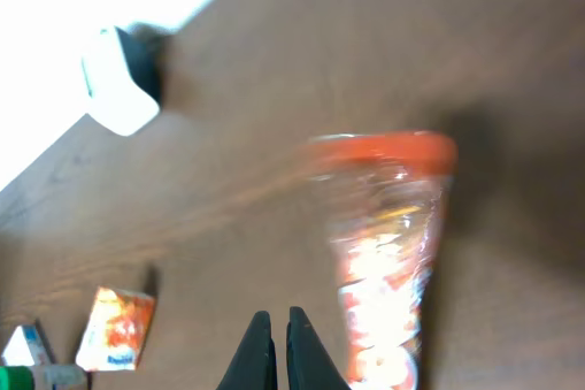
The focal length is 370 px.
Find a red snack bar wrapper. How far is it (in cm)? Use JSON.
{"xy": [112, 343], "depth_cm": 35.2}
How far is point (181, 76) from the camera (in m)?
0.50
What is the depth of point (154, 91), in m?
0.50
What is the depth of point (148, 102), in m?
0.48
